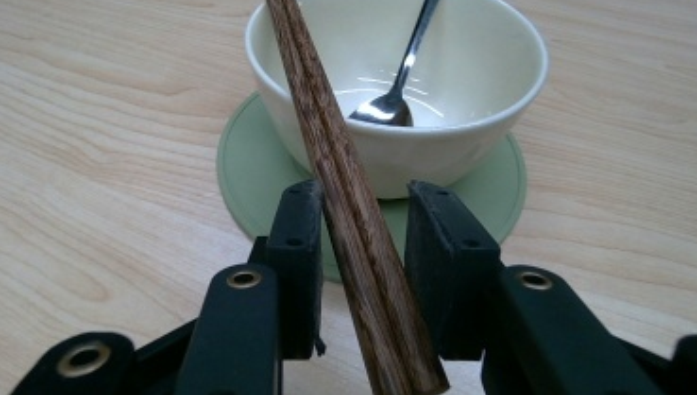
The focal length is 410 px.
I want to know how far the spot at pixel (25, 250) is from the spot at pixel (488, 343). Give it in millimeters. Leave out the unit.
195
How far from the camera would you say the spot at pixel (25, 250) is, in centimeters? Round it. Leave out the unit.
17
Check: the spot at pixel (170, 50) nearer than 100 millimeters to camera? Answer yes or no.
no
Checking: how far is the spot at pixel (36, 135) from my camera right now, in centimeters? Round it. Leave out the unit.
22
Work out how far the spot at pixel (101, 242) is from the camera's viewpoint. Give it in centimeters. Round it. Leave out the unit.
18
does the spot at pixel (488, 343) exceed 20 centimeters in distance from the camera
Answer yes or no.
no
